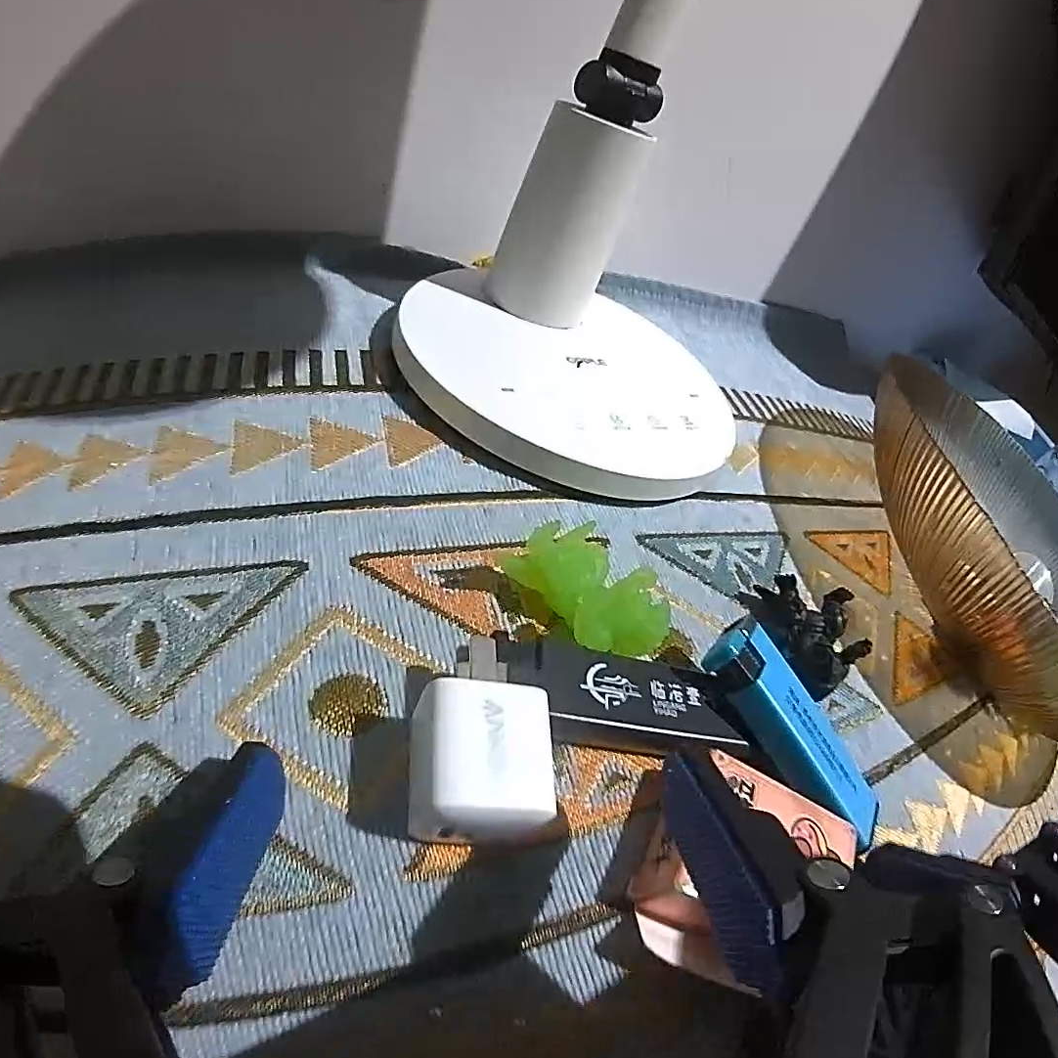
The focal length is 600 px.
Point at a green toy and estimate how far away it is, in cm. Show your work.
Position in the image: (558, 571)
Endpoints: (527, 542), (658, 648)
Apparent span = √((658 - 527)² + (648 - 542)²) = 169 px
Real span ≈ 4.6 cm
Depth = focal length × real span / apparent span = 600 × 4.6 / 169 = 16.3 cm
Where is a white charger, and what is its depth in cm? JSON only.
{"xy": [482, 770], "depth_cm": 11.1}
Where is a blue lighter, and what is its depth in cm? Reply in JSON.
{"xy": [759, 682], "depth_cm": 14.4}
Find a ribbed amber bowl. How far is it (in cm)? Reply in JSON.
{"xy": [965, 501], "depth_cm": 16.9}
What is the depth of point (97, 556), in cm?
14.3
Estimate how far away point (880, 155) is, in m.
0.254
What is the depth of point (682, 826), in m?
0.101
